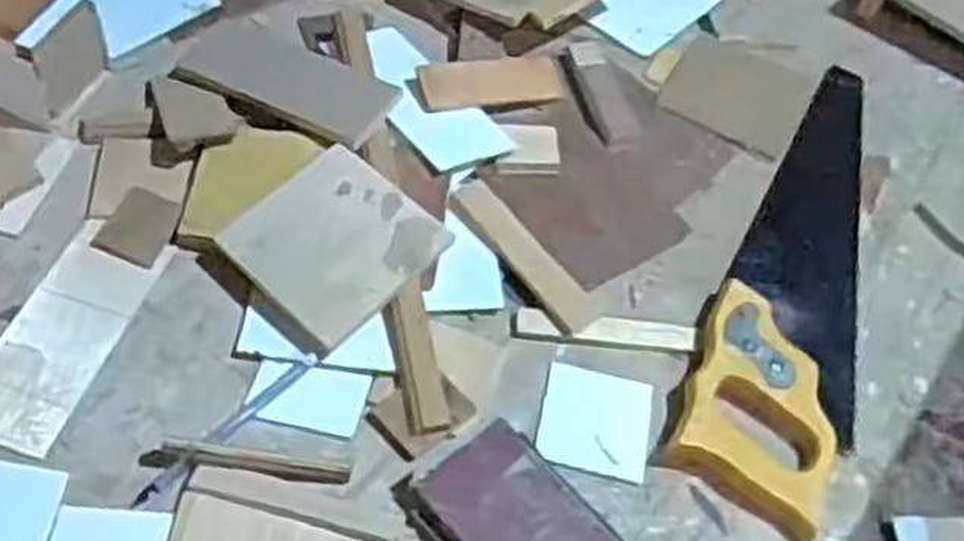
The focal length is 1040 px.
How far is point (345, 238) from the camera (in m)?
0.690
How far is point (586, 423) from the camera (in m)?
0.650
